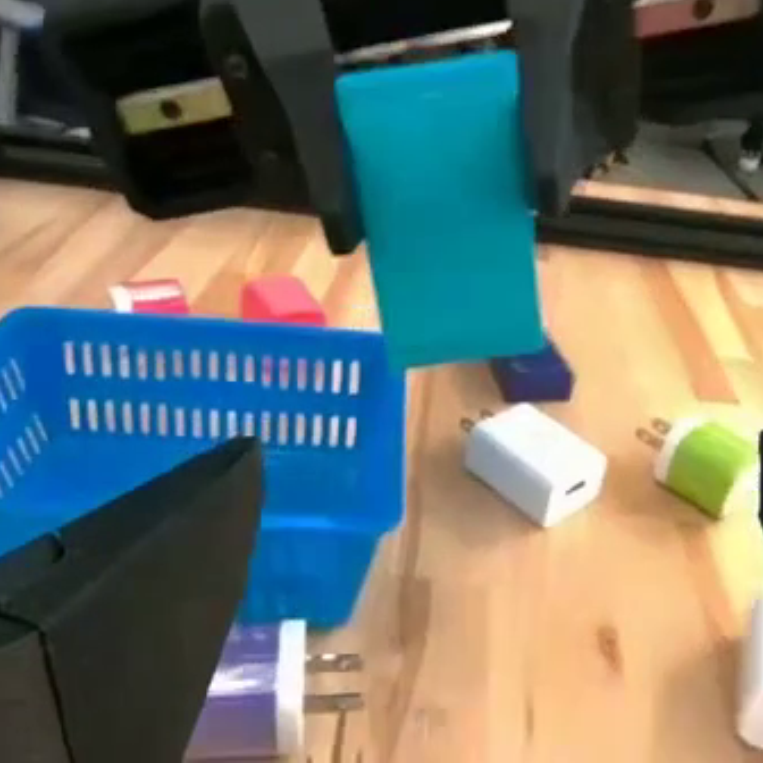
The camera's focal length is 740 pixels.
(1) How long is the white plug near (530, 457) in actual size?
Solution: 56 millimeters
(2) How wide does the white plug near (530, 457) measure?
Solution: 39 millimeters
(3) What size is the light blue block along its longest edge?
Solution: 61 millimeters
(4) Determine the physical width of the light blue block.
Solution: 33 millimeters
